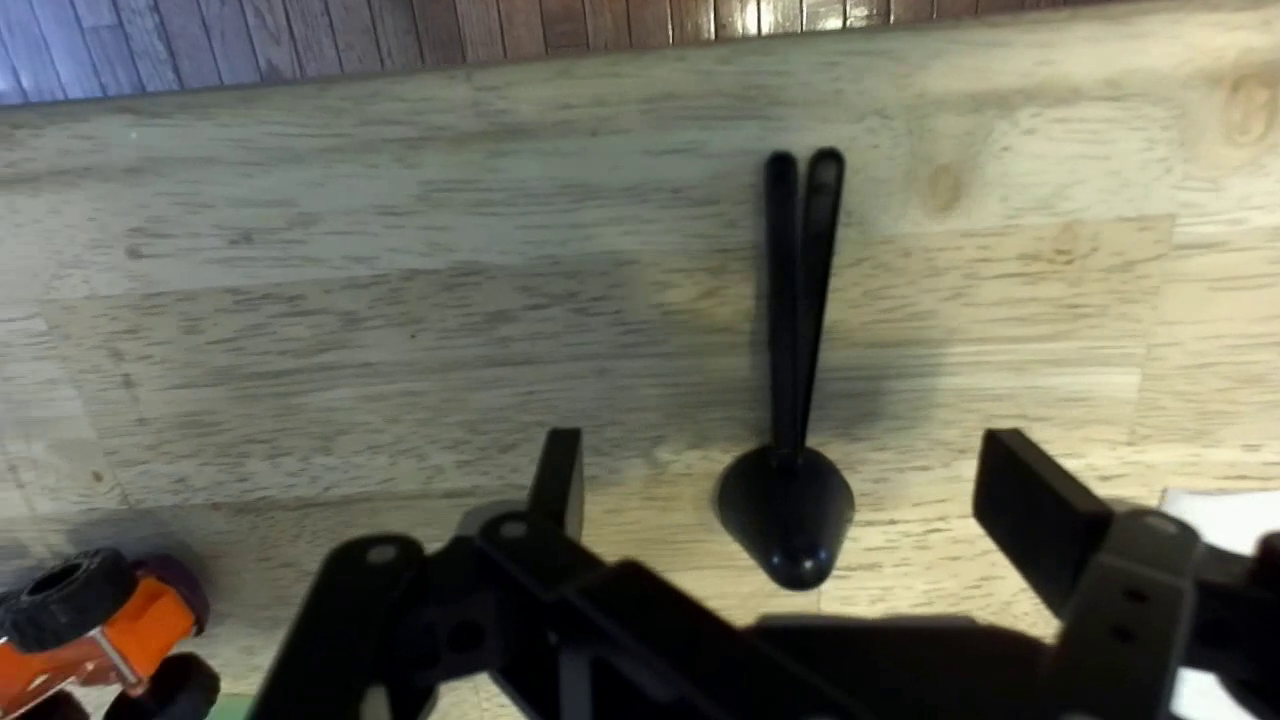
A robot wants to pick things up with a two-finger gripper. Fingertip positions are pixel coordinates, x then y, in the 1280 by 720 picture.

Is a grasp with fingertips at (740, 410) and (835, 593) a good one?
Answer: Yes

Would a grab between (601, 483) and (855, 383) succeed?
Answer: No

